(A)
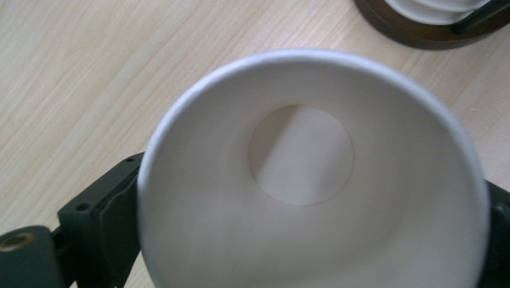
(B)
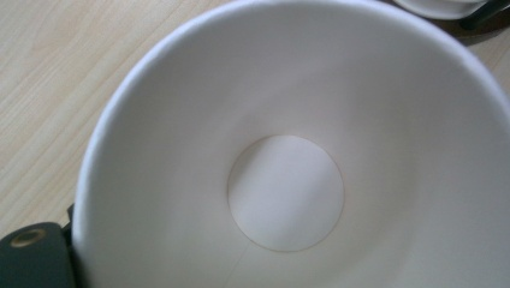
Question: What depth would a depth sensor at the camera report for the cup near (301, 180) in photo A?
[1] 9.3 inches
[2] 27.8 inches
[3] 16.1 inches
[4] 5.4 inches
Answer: 4

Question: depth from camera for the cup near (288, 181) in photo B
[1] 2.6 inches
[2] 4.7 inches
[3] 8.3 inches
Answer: 2

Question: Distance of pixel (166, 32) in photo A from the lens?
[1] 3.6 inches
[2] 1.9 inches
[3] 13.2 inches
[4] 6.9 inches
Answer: 4

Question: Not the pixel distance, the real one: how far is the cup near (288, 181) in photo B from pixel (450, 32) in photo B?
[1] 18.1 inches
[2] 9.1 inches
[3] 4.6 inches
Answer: 3

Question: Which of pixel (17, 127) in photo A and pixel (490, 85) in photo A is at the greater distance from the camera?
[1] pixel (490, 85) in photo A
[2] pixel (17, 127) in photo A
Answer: 2

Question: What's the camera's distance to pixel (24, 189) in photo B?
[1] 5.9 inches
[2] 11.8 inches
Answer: 1

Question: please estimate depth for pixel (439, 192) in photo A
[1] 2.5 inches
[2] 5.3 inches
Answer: 1

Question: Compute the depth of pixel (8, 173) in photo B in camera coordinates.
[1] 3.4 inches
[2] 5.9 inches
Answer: 2

